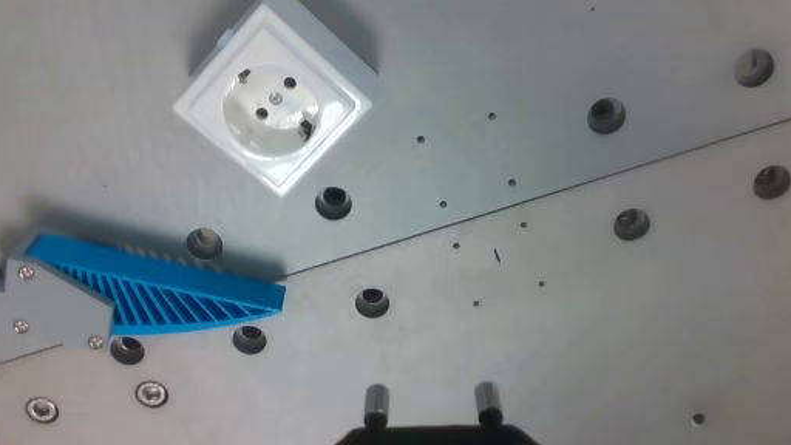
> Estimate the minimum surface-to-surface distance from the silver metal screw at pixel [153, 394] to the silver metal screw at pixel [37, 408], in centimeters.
about 4.6 cm
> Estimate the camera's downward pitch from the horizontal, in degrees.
about 64 deg
